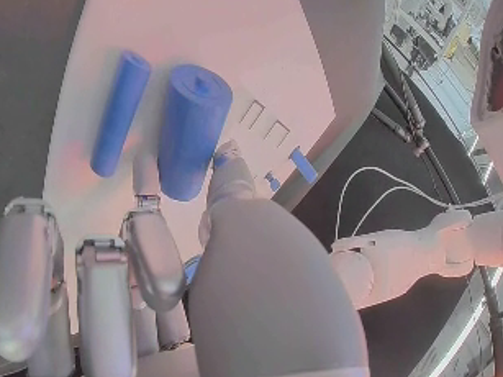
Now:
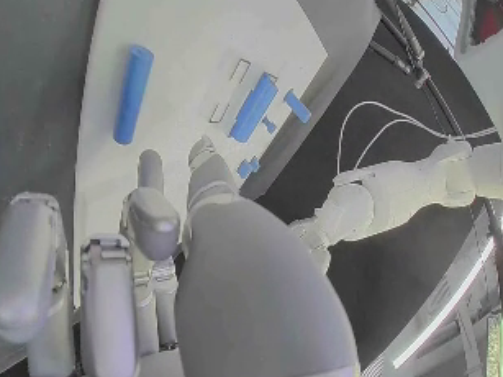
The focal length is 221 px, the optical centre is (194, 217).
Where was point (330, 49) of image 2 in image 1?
[338, 110]
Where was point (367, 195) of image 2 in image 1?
[366, 264]
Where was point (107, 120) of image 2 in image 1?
[85, 141]
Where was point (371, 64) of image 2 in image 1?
[371, 131]
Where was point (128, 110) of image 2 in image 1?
[110, 132]
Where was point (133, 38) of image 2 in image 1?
[127, 43]
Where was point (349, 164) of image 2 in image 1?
[347, 231]
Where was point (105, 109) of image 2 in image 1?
[84, 127]
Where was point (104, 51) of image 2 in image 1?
[88, 50]
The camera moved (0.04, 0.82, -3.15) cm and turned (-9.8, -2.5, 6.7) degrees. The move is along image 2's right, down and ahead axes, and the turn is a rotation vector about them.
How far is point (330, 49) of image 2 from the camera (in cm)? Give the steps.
Same point in image 1: (338, 110)
Lens distortion: too large to triangulate
Estimated depth ≈ 30.4 cm
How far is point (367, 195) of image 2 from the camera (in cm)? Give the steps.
Same point in image 1: (366, 264)
Lens distortion: too large to triangulate
Estimated depth ≈ 34.0 cm
